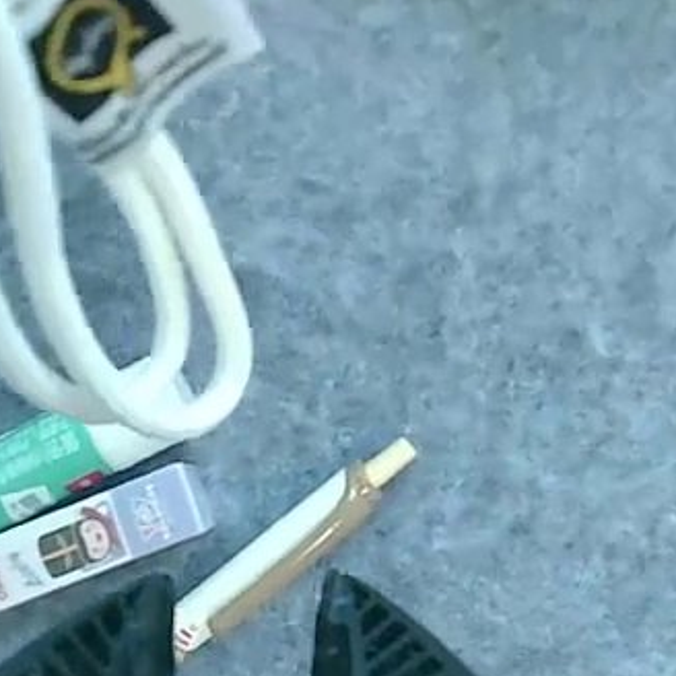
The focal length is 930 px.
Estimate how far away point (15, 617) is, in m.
0.223
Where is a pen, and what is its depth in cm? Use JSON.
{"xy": [289, 549], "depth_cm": 20.7}
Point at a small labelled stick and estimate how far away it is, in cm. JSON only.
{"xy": [77, 545], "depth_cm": 20.6}
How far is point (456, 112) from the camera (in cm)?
21.3
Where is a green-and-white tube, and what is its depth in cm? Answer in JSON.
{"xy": [3, 487], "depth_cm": 20.7}
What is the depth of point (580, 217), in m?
0.208
